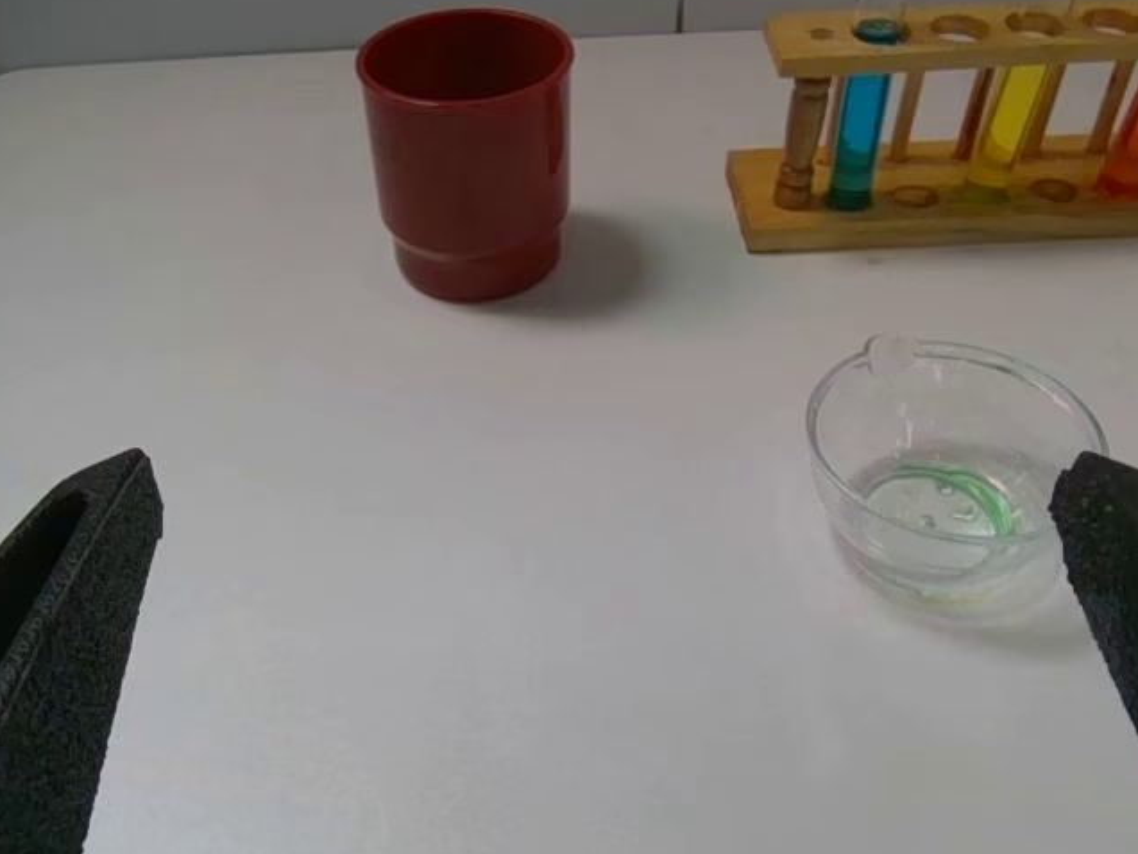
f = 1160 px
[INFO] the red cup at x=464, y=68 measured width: 7.3 centimetres
